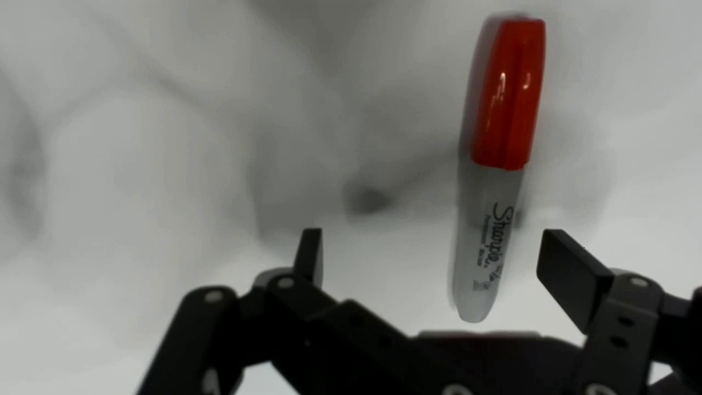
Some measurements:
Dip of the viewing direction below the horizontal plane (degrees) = 60
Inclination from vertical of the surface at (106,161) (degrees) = 90
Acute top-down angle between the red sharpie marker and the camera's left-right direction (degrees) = 89
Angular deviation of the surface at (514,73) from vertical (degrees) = 67
